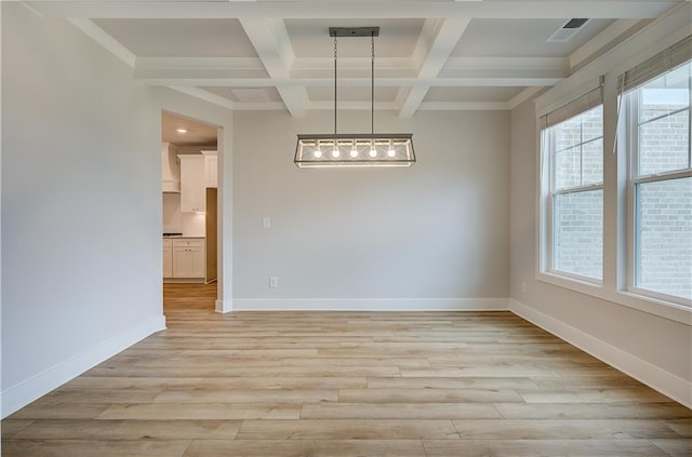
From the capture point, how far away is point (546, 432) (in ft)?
6.35

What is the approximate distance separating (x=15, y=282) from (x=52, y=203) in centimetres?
58

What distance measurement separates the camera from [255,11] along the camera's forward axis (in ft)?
7.50

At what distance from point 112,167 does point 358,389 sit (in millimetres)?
2807

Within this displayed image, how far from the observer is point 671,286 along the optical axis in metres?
2.43

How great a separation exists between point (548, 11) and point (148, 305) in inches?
169

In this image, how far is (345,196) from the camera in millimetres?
4637

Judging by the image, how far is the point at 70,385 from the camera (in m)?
2.50

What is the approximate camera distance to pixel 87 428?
1980 millimetres

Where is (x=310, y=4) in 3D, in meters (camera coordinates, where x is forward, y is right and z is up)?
(2.25, -0.23, 1.45)

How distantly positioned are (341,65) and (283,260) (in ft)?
8.19

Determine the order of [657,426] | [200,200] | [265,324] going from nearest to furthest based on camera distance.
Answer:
[657,426] < [265,324] < [200,200]

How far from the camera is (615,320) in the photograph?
9.23 feet

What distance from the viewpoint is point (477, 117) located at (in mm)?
4605

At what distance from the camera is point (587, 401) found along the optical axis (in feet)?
7.45

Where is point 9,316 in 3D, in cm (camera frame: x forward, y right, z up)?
(213, -207, -54)

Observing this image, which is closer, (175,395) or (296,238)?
(175,395)

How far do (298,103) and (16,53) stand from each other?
2541 millimetres

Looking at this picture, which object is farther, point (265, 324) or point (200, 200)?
point (200, 200)

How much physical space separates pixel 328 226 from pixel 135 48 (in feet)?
9.05

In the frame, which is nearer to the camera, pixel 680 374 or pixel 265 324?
pixel 680 374

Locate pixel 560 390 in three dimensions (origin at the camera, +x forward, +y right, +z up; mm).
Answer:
(2408, 1485, -1122)

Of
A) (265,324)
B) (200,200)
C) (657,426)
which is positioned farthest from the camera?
(200,200)
